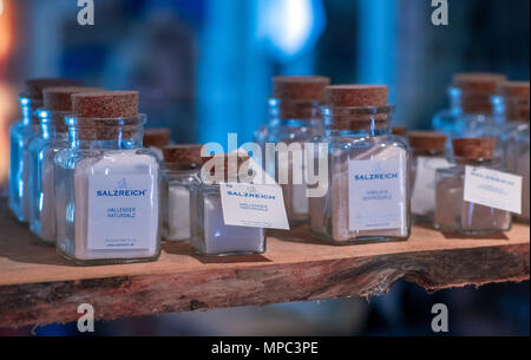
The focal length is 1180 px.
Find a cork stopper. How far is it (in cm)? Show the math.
Pixel: (105, 104)
Edges: (72, 105), (137, 103)
Apparent size = √((137 - 72)² + (105 - 103)²) = 65 px
Physical size ≈ 4.4 cm
Distance = focal length × physical size / apparent size = 1180 × 4.4 / 65 = 79.9 cm
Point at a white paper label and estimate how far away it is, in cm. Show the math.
Pixel: (122, 211)
Edges: (111, 248), (132, 175)
Apparent size = √((132 - 111)² + (248 - 175)²) = 76 px
Physical size ≈ 5.1 cm
Distance = focal length × physical size / apparent size = 1180 × 5.1 / 76 = 79.2 cm
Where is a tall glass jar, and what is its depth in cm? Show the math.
Pixel: (362, 170)
Edges: (360, 85), (364, 241)
Apparent size = √((364 - 360)² + (241 - 85)²) = 156 px
Physical size ≈ 11.3 cm
Distance = focal length × physical size / apparent size = 1180 × 11.3 / 156 = 85.5 cm
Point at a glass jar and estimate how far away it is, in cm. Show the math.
Pixel: (107, 192)
Edges: (104, 119), (110, 263)
Apparent size = √((110 - 104)² + (263 - 119)²) = 144 px
Physical size ≈ 9.6 cm
Distance = focal length × physical size / apparent size = 1180 × 9.6 / 144 = 78.7 cm
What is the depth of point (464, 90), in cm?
100.7
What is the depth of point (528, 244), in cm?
88.1
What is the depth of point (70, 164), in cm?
79.0
